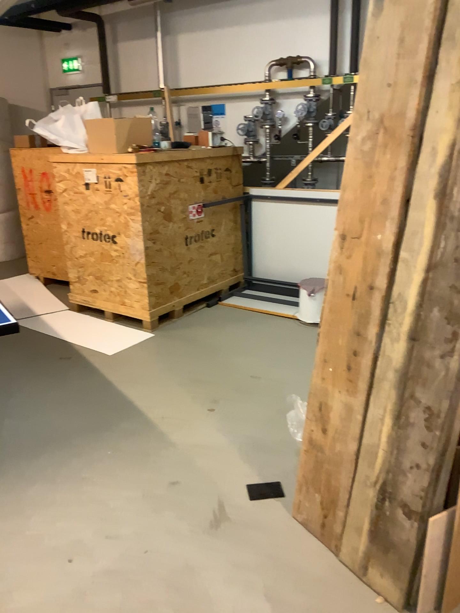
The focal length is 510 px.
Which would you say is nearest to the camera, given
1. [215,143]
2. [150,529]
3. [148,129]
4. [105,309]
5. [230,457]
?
[150,529]

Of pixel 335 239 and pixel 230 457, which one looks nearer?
pixel 335 239

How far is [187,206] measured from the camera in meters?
4.32

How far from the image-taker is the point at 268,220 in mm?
4898

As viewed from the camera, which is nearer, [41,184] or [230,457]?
[230,457]

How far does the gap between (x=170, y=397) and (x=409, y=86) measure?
2173mm

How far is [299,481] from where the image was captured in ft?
6.74

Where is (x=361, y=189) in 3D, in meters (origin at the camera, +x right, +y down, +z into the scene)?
(0.44, -0.37, 1.70)

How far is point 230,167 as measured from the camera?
15.5ft

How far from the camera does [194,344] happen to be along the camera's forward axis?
12.5 ft

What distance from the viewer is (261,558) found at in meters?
1.90

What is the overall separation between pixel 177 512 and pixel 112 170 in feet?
8.70

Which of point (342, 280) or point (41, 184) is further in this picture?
point (41, 184)

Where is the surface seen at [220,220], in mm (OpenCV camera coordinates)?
(-80, -739, 4727)

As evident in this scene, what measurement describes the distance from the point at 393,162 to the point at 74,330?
3.14 m

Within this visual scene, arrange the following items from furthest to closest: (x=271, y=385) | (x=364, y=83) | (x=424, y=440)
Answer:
(x=271, y=385) → (x=364, y=83) → (x=424, y=440)

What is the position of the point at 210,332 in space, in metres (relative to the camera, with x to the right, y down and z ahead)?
(-0.14, 0.26, 4.03)

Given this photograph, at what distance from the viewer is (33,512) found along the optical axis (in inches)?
85.0

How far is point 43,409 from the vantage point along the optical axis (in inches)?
117

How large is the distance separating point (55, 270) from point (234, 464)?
3.14 m

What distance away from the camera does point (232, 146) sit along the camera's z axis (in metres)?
4.82

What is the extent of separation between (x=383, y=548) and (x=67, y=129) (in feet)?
12.1

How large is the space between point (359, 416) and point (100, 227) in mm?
2983
